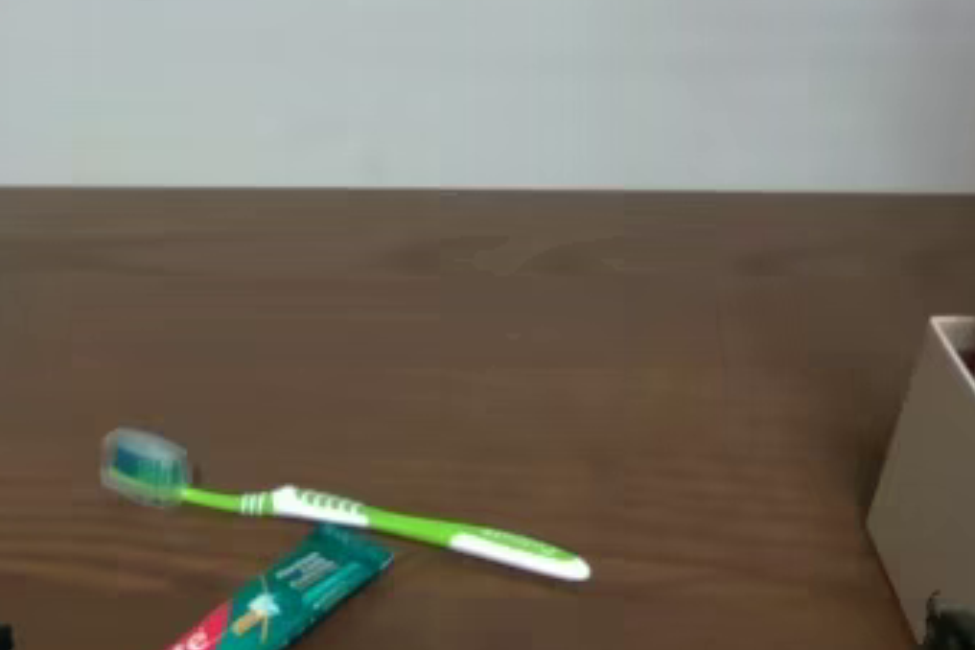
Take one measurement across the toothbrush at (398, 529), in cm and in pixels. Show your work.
True size ≈ 18.8 cm
Endpoints: (104, 456), (586, 577)
Size in the image = √((586 - 104)² + (577 - 456)²) = 497 px
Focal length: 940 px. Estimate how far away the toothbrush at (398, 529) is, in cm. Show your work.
Distance from the camera = focal length × true size / size in the image = 940 × 18.8 / 497 = 35.6 cm
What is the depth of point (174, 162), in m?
0.619
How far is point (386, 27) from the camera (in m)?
0.567
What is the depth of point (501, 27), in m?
0.564
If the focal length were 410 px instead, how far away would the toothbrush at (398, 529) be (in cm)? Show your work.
Distance from the camera = focal length × true size / size in the image = 410 × 18.8 / 497 = 15.5 cm
